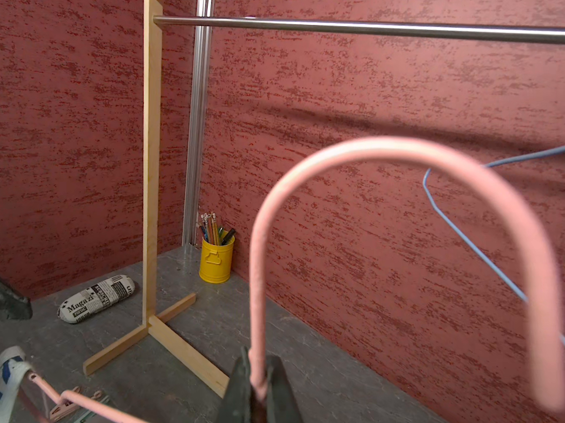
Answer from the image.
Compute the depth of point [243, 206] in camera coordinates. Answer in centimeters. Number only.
80.8

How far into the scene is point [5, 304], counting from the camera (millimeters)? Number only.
164

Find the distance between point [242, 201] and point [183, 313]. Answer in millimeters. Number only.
319

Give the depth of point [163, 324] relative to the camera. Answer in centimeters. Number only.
56.3

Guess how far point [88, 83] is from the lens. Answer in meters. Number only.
0.590

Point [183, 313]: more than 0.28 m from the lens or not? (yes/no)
Yes.

